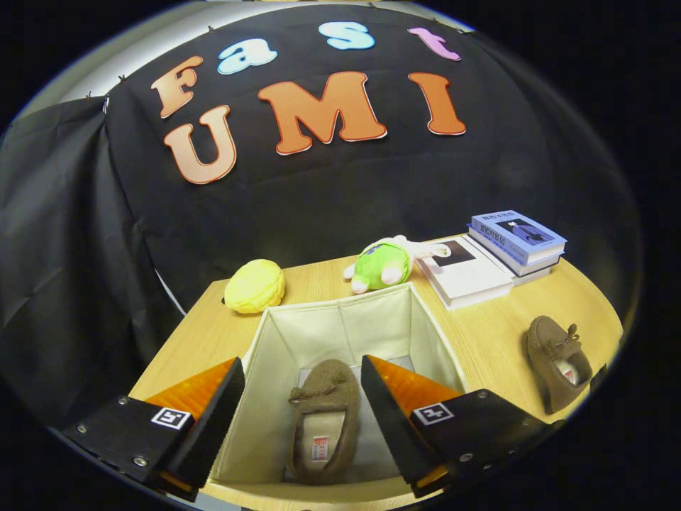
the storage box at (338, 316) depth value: 28.2 cm
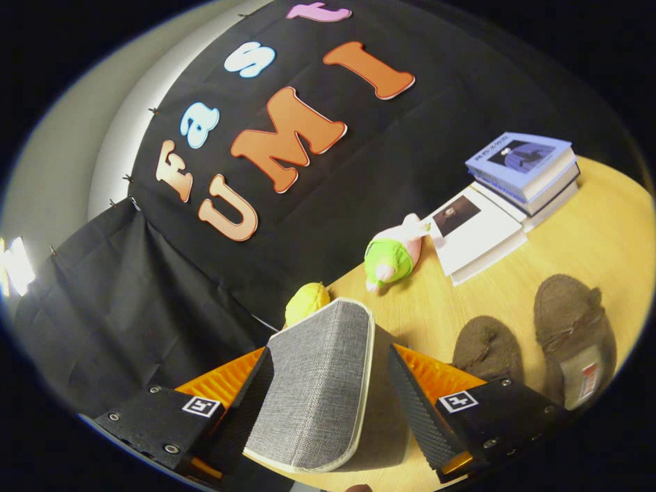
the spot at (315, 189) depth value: 76.0 cm
